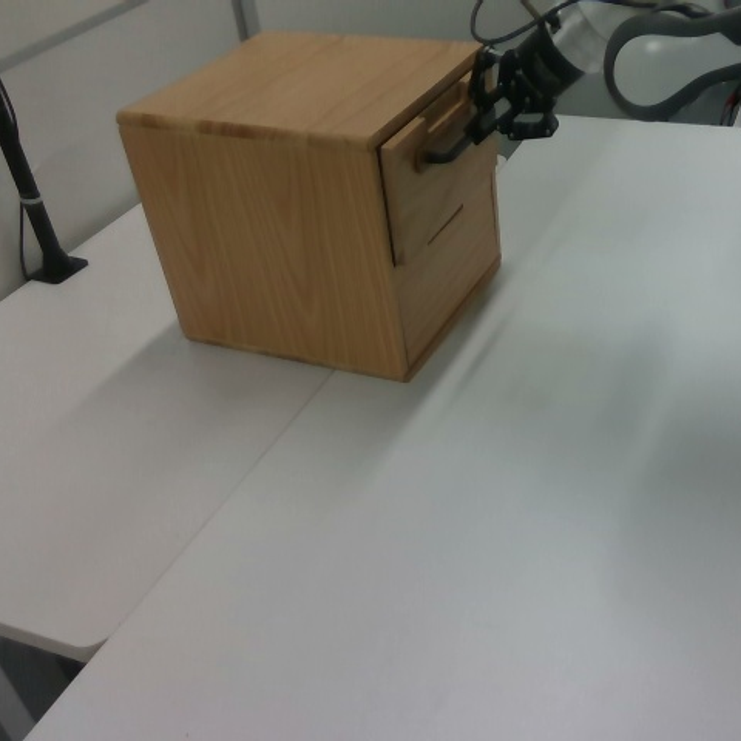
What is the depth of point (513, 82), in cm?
110.3
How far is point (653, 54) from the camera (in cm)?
90.0
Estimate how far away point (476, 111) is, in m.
1.16
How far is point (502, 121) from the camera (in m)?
1.15
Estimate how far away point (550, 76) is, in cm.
106.4
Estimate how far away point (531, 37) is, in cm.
106.7
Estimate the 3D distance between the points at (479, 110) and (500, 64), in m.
0.07
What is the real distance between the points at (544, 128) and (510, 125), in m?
0.05
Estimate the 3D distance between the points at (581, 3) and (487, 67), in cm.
15.2
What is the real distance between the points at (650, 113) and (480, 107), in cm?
27.8
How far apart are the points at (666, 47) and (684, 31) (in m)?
0.02
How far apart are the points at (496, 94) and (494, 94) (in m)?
0.002
